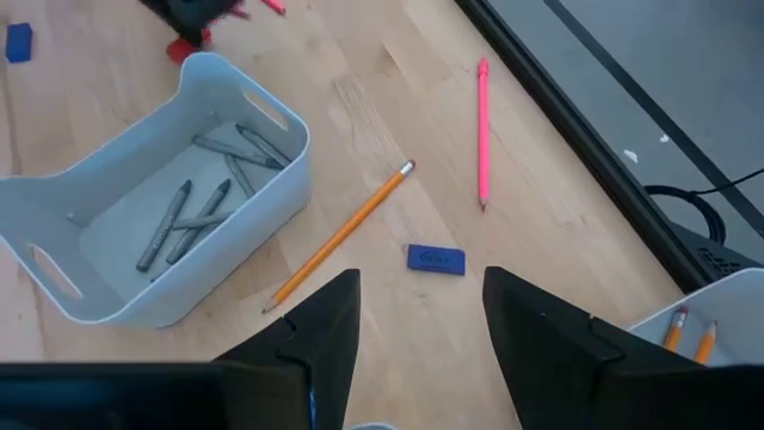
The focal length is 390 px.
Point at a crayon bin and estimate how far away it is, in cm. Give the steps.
Position in the image: (80, 215)
Edges: (121, 132), (219, 281)
Apparent span = sqrt((219 - 121)**2 + (281 - 132)**2) = 178 px
Real span ~ 14.4 cm
Depth = focal length * real span / apparent span = 390 * 14.4 / 178 = 31.6 cm
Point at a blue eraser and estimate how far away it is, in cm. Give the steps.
Position in the image: (431, 258)
Edges: (408, 256), (464, 262)
Apparent span = sqrt((464 - 408)**2 + (262 - 256)**2) = 56 px
Real span ~ 4.8 cm
Depth = focal length * real span / apparent span = 390 * 4.8 / 56 = 33.4 cm
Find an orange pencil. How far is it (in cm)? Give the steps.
Position in the image: (325, 251)
Edges: (263, 312), (414, 161)
Apparent span = sqrt((414 - 263)**2 + (312 - 161)**2) = 214 px
Real span ~ 18.9 cm
Depth = focal length * real span / apparent span = 390 * 18.9 / 214 = 34.4 cm
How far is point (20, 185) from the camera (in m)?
0.27
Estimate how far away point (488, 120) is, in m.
0.40
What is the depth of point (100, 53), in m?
0.41
